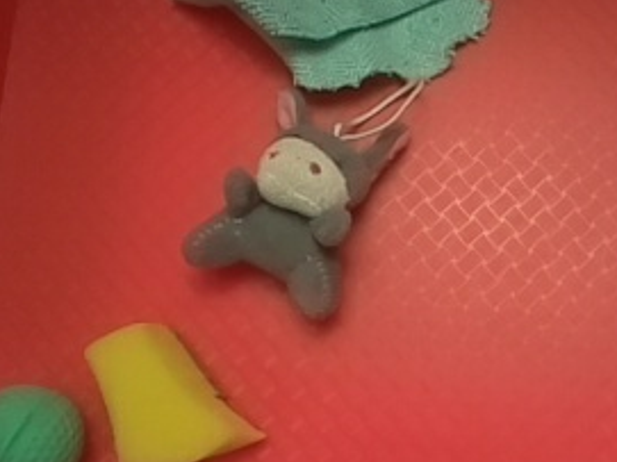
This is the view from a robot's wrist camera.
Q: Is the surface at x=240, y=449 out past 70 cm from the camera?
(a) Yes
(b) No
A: b
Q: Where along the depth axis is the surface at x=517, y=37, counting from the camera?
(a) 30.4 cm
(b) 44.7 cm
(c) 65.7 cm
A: a
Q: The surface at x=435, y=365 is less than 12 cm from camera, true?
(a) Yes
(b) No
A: b
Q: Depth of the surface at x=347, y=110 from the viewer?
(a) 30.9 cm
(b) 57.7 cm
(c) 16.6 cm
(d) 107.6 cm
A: a
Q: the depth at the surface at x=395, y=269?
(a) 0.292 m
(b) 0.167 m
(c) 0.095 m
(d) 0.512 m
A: a
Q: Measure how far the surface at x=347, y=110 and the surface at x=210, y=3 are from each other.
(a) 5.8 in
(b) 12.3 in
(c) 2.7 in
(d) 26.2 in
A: c
